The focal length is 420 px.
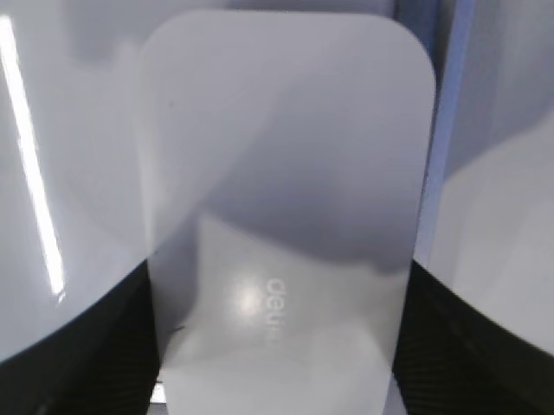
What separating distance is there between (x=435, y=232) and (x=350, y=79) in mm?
83

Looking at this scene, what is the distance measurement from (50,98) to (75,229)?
0.045 meters

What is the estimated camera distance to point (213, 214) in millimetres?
93

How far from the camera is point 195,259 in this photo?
0.316ft

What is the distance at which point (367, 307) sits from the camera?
10.1 cm

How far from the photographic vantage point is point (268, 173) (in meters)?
0.089

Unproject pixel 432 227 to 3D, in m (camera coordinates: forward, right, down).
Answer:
(0.146, 0.052, 0.012)

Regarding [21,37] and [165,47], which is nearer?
[165,47]

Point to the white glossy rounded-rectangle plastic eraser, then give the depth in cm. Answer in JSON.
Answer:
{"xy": [286, 199], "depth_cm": 9.1}

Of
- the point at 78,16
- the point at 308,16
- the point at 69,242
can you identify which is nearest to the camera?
the point at 308,16

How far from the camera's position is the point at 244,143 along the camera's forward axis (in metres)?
0.087

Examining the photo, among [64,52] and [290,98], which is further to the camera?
[64,52]

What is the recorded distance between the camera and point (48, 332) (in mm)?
168

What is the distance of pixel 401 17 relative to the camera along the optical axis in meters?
0.112

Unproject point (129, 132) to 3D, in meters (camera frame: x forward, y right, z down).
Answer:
(0.133, -0.047, -0.019)

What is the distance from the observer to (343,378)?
108mm

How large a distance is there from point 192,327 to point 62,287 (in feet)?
0.266

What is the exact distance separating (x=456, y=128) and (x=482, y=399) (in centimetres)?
8.6
